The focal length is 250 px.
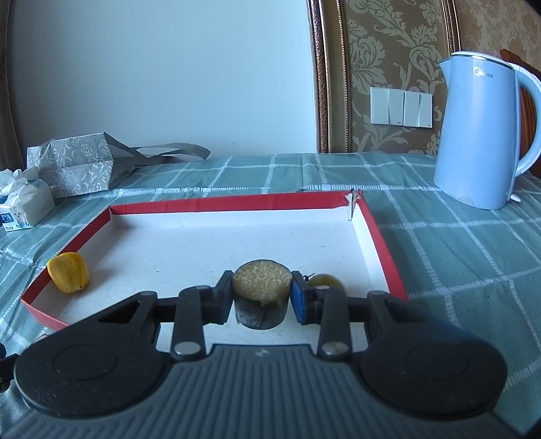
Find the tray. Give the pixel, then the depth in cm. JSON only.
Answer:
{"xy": [382, 250], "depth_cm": 17.7}

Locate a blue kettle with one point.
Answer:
(484, 132)

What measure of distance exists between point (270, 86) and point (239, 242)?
490 mm

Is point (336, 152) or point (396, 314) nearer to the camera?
point (396, 314)

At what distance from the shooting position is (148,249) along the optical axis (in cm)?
25.7

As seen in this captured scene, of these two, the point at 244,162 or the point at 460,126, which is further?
the point at 244,162

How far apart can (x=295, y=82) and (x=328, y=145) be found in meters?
0.19

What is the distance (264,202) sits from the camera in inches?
11.03

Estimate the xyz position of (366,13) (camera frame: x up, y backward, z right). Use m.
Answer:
(0.464, -0.402, 0.242)

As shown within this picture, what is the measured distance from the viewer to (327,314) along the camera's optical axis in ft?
0.24

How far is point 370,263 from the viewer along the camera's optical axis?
0.20 meters

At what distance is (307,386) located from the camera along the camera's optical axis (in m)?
0.04

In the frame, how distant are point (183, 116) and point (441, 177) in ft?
2.10

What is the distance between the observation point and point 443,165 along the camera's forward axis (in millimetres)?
320

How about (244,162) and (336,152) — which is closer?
(244,162)

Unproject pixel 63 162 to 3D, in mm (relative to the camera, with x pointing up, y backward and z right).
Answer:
(114, -419, -434)

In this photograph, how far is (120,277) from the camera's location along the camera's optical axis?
8.69 inches

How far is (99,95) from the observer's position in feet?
2.08

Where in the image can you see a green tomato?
(326, 281)

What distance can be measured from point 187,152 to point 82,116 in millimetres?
539
